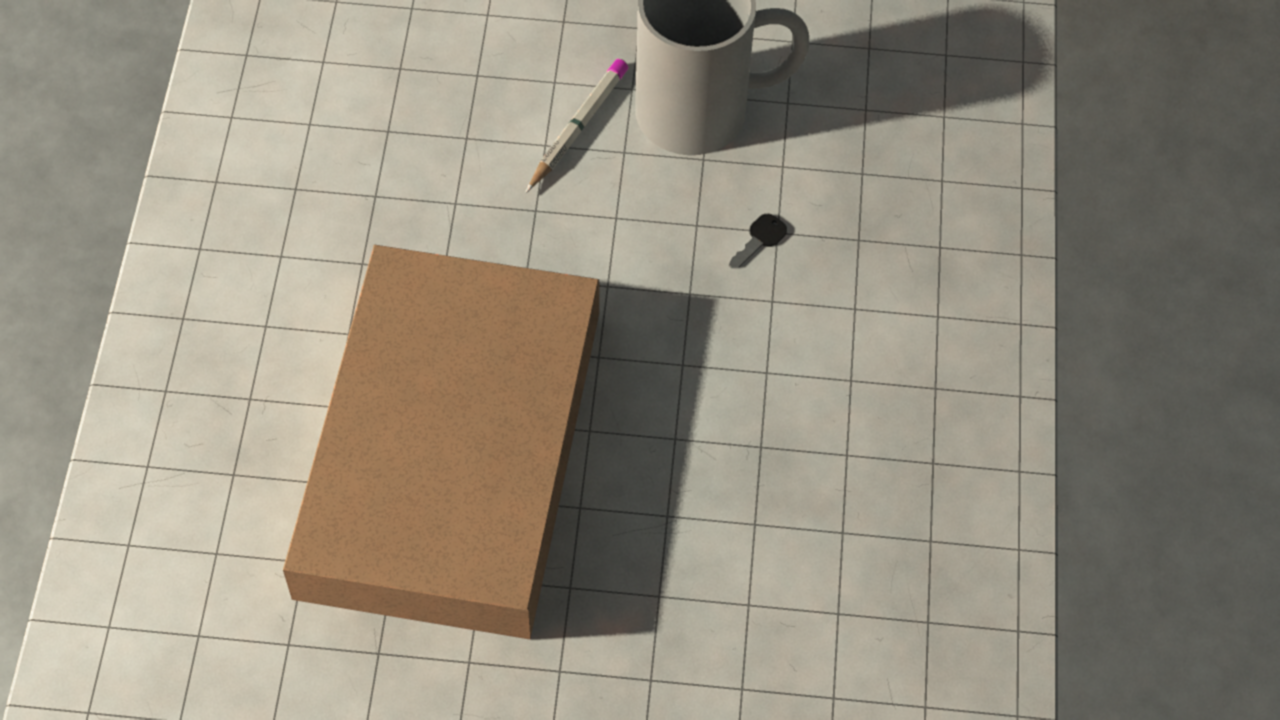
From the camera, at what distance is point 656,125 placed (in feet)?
4.348

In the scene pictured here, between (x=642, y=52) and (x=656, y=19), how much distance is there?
40 millimetres

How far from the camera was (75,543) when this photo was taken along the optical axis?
1.198 meters

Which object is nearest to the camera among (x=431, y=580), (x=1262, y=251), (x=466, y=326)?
(x=431, y=580)

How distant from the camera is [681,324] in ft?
4.188

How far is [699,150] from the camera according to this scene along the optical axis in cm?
133.5

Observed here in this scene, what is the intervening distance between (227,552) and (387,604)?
0.336 feet

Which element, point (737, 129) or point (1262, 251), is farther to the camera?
point (1262, 251)

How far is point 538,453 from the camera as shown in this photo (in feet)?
3.886

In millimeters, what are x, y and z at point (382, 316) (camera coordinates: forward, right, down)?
(1227, -148, -25)

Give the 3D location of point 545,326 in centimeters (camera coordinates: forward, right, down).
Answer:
(122.6, -5.4, -1.9)

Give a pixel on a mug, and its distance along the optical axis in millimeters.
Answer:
(707,79), 1273 millimeters

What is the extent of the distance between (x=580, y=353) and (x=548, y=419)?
46mm

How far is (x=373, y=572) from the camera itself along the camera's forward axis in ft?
3.762

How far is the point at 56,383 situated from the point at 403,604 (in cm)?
105.2

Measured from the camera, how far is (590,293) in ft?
4.061

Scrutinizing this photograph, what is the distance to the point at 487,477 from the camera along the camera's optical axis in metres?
1.177

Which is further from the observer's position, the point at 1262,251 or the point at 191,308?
the point at 1262,251

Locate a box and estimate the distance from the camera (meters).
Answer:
[446,443], 1.187 meters
